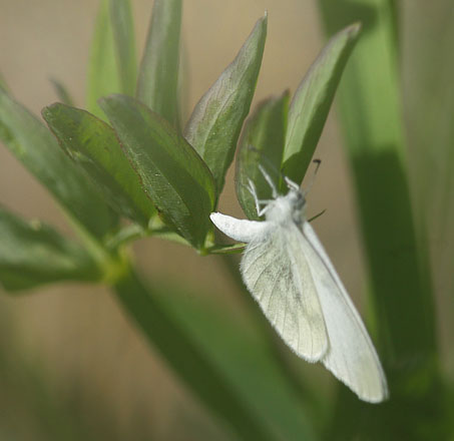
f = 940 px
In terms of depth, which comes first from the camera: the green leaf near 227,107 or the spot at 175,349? The green leaf near 227,107
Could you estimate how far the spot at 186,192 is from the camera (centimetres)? Roughly 10.4 cm
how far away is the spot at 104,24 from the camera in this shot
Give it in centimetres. Roughly 12.4 cm
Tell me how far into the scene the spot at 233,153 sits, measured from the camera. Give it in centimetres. Roughly 10.6 cm
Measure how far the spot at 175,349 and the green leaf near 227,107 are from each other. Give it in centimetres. Roughly 4.5 cm
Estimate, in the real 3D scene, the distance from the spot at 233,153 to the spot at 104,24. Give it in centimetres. Roughly 3.1 cm
